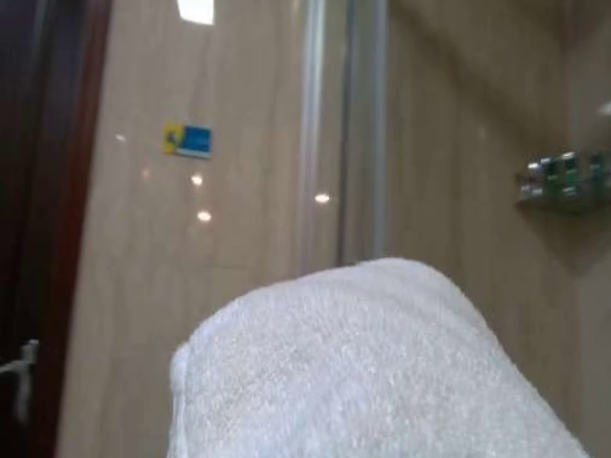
<question>Give the depth of the point at (307, 117) relative to the camera.
(a) 60 cm (b) 180 cm (c) 104 cm</question>
<answer>c</answer>
<question>Give the depth of the point at (120, 48) relative to the camera.
(a) 101 cm (b) 144 cm</question>
<answer>a</answer>
<question>Give the depth of the point at (197, 30) relative to the camera.
(a) 105 cm (b) 190 cm</question>
<answer>a</answer>
<question>Give the depth of the point at (10, 433) relative to the camera.
(a) 50 cm (b) 93 cm</question>
<answer>b</answer>
<question>Give the depth of the point at (558, 102) relative to the camera.
(a) 188 cm (b) 121 cm</question>
<answer>b</answer>
<question>Give the depth of the point at (427, 87) relative to the camera.
(a) 115 cm (b) 441 cm (c) 865 cm (d) 225 cm</question>
<answer>a</answer>
